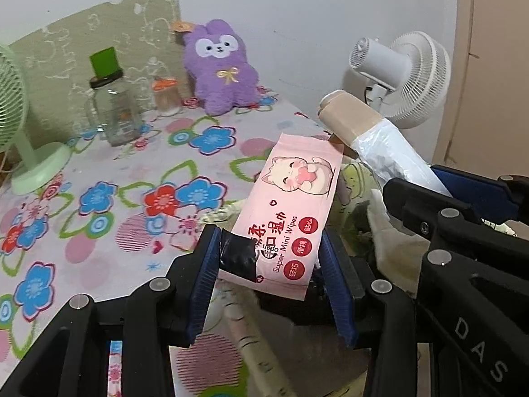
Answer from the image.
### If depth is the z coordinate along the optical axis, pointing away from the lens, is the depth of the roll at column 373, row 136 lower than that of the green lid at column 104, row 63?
Yes

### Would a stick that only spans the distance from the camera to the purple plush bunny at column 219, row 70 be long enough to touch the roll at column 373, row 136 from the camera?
Yes

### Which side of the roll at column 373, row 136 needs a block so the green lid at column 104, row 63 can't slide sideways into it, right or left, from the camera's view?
Left

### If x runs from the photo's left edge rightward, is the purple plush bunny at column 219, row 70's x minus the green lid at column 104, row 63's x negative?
No

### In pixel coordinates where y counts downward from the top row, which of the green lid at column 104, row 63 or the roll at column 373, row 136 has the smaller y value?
The green lid

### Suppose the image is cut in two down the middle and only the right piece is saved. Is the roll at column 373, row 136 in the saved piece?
Yes

